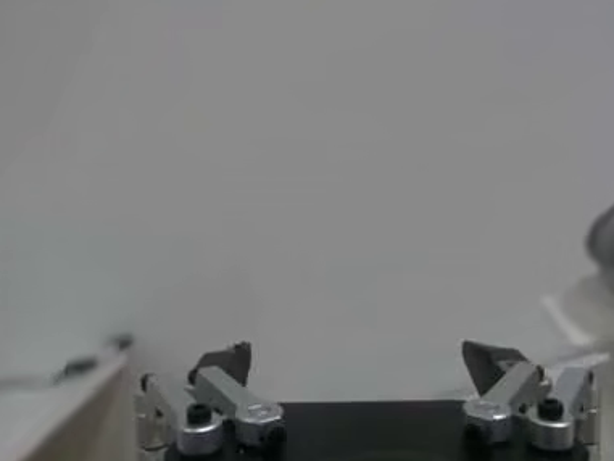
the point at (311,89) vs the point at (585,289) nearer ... point at (585,289)
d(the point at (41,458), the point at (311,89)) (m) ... 0.59
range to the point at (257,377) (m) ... 0.67
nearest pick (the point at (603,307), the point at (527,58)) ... point at (603,307)
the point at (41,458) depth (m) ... 0.71
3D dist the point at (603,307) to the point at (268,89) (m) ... 0.43
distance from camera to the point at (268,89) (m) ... 0.61
